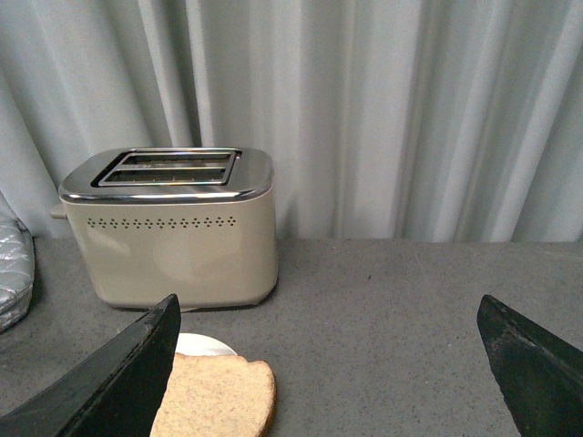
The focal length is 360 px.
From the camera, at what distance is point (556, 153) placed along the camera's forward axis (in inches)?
22.81

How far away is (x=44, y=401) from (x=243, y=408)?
312 millimetres

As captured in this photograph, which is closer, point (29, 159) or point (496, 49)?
point (496, 49)

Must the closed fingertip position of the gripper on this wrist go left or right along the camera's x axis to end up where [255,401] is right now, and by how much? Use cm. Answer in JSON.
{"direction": "left", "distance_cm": 4.2}

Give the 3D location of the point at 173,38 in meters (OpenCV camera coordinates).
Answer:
(-0.169, -0.263, 0.513)

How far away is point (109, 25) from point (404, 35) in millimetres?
395

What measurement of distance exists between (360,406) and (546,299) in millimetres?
326

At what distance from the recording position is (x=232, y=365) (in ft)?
1.241

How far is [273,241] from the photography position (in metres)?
0.477

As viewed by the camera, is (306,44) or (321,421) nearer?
(321,421)

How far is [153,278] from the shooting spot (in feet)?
1.476

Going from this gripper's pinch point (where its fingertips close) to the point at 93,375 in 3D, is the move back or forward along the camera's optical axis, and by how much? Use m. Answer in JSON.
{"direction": "back", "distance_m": 0.033}

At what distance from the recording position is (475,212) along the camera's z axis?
63.6 centimetres

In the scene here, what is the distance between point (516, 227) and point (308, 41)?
18.83 inches

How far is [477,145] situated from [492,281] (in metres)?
0.209

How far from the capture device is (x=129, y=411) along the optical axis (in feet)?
0.244

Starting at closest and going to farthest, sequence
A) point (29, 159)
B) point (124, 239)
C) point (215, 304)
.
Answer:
point (124, 239) < point (215, 304) < point (29, 159)

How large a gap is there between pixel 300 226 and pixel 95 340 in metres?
0.358

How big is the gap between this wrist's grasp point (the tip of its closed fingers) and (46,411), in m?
0.064

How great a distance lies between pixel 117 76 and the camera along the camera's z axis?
511 mm

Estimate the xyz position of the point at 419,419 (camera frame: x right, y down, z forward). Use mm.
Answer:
(126, 195, 357)

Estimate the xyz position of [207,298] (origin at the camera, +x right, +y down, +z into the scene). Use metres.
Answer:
(-0.110, 0.097, 0.469)

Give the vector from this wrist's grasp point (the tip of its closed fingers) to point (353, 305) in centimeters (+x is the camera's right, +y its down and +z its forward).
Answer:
(7.7, 9.0, 39.5)

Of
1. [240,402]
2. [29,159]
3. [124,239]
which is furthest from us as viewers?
[29,159]

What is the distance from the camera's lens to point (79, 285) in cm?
53.9

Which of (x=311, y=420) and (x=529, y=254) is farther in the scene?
(x=529, y=254)

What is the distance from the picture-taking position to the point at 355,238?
645 millimetres
